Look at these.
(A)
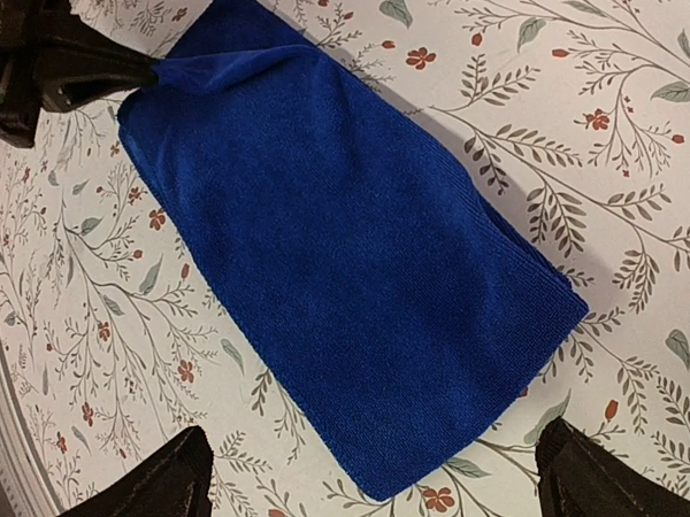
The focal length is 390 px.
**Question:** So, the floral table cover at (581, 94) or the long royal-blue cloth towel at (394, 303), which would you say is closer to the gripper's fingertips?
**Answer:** the long royal-blue cloth towel

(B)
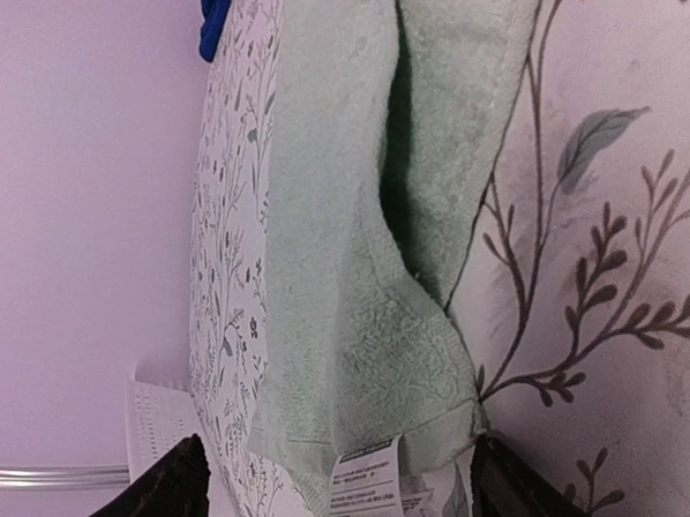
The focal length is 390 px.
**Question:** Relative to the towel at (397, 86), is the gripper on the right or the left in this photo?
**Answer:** left

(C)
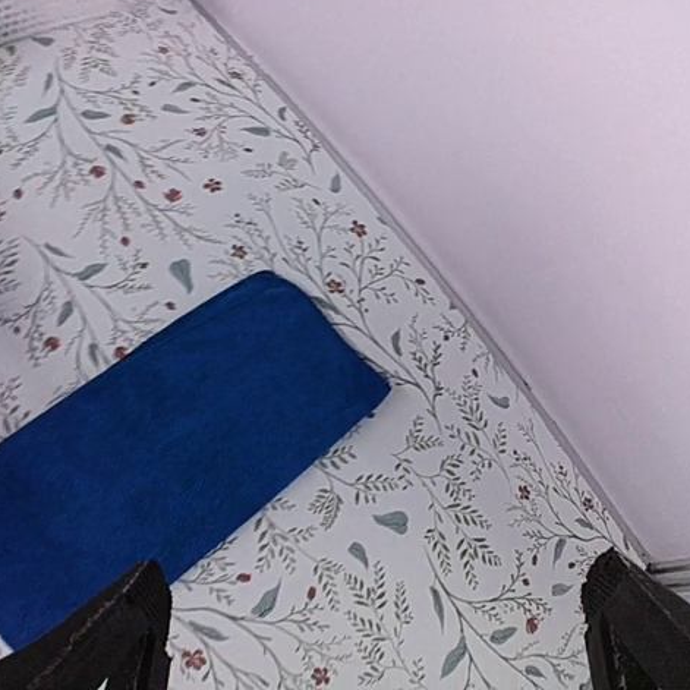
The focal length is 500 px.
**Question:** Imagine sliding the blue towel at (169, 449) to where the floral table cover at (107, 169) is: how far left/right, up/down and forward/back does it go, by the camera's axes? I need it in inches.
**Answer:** left by 3.8 inches, up by 8.8 inches, forward by 2.8 inches

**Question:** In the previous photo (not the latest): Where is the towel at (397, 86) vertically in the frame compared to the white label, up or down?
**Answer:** up

